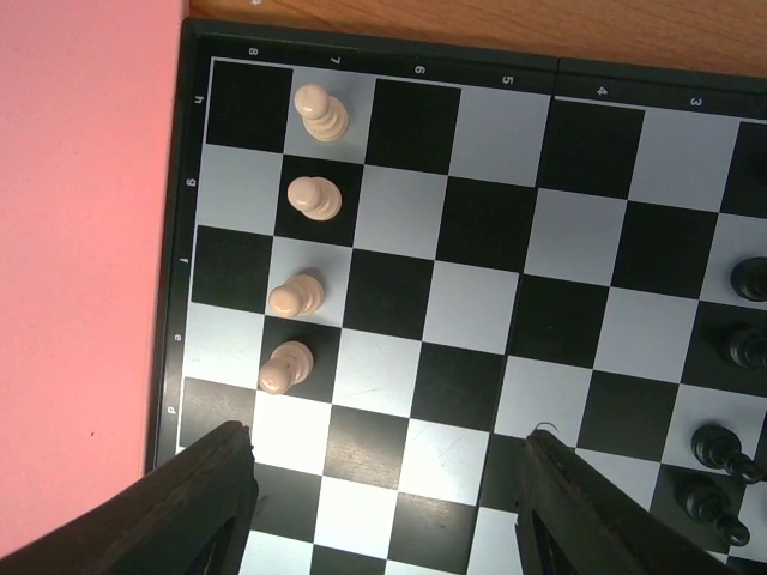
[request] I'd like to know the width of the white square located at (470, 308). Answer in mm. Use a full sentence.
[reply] In reality, the white square located at (470, 308) is 31 mm wide.
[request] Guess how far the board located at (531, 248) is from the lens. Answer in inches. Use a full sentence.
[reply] The estimated depth of the board located at (531, 248) from the camera is 6.8 in.
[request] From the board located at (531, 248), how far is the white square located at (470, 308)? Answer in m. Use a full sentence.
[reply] distance from the board located at (531, 248) to the white square located at (470, 308) is roughly 0.031 m
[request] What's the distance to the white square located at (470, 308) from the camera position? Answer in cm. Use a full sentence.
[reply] The distance from the camera to the white square located at (470, 308) is 17.8 cm.
